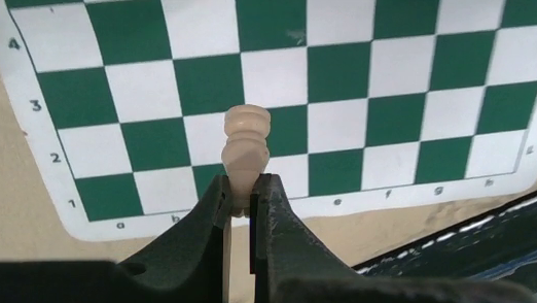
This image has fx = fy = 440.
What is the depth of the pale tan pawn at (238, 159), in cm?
14.7
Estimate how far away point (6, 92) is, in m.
0.24
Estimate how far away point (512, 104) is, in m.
0.28
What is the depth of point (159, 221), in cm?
30.1
